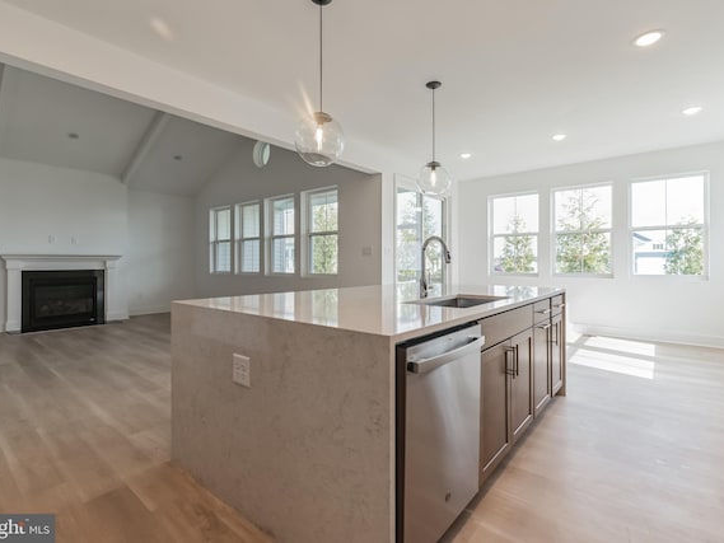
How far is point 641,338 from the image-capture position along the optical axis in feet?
16.5

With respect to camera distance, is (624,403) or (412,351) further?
(624,403)

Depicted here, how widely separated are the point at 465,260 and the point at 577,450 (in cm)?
491

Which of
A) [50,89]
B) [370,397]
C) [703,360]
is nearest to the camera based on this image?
[370,397]

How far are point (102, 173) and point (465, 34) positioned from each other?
23.1ft

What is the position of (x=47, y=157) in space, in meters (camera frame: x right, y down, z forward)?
(-5.09, -1.86, 6.21)

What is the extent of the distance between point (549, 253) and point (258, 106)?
474 centimetres

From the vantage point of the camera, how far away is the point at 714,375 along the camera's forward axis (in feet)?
11.1

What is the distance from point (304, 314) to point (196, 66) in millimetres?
2701

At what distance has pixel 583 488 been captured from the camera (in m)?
1.72

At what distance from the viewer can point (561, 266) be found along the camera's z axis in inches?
228

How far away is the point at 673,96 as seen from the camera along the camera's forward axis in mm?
3349

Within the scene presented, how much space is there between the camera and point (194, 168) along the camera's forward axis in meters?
7.71

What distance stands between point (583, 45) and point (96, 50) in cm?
350

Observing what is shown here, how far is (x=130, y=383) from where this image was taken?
3.32m

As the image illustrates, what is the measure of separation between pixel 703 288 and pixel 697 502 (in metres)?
4.28

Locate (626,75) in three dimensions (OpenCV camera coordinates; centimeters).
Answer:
(220, -163, 302)

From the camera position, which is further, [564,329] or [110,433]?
[564,329]

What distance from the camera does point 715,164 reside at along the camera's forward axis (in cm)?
456

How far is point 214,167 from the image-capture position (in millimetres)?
7941

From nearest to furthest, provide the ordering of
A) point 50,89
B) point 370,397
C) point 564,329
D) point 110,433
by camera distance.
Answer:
point 370,397, point 110,433, point 564,329, point 50,89

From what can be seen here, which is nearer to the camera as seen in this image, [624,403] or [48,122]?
[624,403]

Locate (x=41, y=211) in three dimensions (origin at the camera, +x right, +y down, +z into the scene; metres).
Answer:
(-5.30, -0.99, 6.34)
